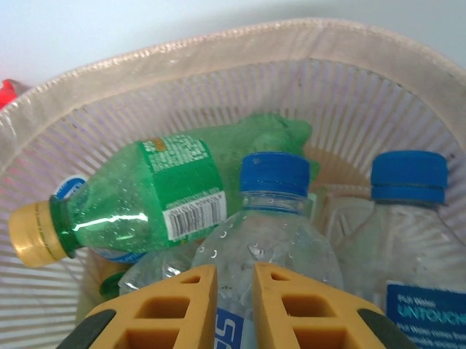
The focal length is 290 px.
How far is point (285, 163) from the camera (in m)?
0.12
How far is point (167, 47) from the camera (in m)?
0.15
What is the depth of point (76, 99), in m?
0.16
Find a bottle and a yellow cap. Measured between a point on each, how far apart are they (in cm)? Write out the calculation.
Bottle: at (157, 196), depth ≈ 13.1 cm
Yellow cap: at (33, 235), depth ≈ 12.7 cm
Gap across the image ≈ 5.8 cm
Depth gap = 13.1 - 12.7 = 0.4 cm
Total distance = √(gap across the image² + depth gap²) = √(5.8² + 0.4²) = 5.8 cm
